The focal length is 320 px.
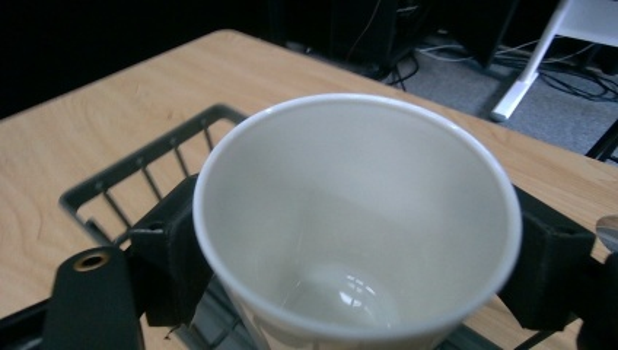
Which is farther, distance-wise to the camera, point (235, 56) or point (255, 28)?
point (255, 28)

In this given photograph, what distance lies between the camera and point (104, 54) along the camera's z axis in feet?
3.11

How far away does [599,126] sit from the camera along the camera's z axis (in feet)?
4.36

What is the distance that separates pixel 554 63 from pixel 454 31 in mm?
564

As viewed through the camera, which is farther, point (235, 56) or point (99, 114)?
point (235, 56)

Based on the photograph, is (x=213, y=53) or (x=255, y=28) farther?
(x=255, y=28)

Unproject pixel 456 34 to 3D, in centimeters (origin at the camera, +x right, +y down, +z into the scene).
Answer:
(75.9, -71.8, 161.0)

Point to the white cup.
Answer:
[350, 219]

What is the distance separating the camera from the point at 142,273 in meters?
0.07

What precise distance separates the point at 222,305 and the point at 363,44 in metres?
1.50

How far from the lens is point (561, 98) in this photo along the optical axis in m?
1.47

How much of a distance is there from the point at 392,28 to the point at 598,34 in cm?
81.2

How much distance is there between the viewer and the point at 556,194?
0.868 feet

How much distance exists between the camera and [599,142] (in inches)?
29.84

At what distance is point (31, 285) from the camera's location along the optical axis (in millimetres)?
214

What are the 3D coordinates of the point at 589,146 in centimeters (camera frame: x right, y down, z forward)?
(110.5, -11.0, 123.6)

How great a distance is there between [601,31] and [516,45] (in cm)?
46.1

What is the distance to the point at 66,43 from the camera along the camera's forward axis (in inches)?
33.86
